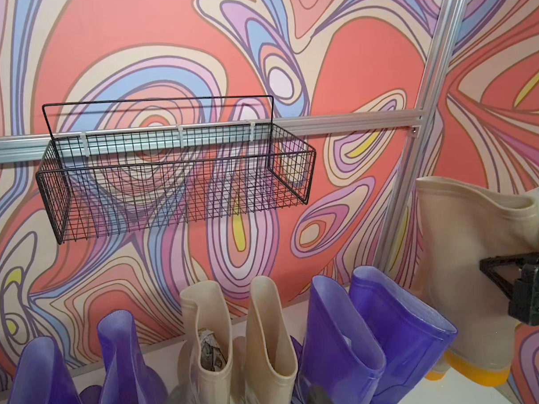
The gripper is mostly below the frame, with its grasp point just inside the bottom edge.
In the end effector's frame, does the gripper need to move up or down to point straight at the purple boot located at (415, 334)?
down
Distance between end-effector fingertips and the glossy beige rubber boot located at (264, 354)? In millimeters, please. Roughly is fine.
approximately 289 millimeters
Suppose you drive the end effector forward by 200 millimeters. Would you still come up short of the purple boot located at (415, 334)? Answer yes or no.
yes
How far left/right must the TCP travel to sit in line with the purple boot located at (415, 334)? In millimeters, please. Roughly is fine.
right by 236 millimeters
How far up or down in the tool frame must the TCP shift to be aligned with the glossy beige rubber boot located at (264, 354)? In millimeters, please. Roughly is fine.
down by 203 millimeters
